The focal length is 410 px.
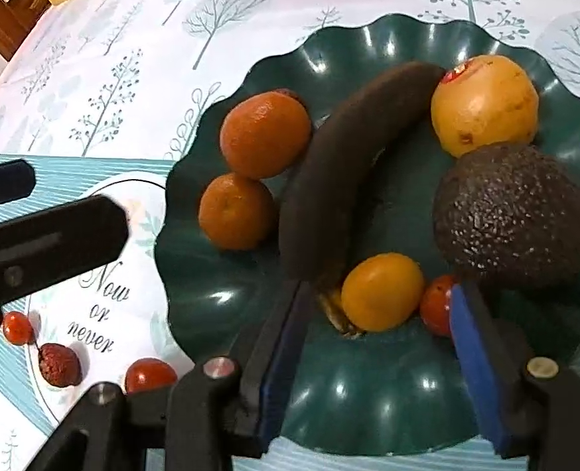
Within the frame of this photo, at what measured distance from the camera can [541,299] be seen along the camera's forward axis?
5.59 inches

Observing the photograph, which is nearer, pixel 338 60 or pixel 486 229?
pixel 486 229

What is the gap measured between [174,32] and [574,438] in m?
0.418

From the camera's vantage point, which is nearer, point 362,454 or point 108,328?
point 362,454

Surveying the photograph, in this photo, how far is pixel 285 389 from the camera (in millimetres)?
93

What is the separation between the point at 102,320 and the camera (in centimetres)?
25.3

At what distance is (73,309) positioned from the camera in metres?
0.268

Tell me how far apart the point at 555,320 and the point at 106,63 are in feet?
1.501

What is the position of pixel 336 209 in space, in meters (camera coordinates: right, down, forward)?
(0.020, -0.012, 0.179)

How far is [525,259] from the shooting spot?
0.414 ft

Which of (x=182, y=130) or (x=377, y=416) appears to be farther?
(x=182, y=130)

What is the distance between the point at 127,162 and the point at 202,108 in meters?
0.075

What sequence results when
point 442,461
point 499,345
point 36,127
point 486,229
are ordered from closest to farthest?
point 499,345 → point 486,229 → point 442,461 → point 36,127

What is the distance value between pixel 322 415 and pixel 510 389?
0.108 meters

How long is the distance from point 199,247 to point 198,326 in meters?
0.045

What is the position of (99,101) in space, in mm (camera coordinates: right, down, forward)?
(-197, -124, 359)

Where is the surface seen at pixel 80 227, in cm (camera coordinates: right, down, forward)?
(-5.4, 0.0, 9.5)

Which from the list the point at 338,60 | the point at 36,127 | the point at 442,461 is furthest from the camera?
the point at 36,127

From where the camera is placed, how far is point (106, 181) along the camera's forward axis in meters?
0.302

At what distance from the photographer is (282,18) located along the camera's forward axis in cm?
30.1

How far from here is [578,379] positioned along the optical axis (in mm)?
64

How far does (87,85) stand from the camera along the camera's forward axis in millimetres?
382

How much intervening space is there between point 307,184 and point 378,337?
7.6 cm
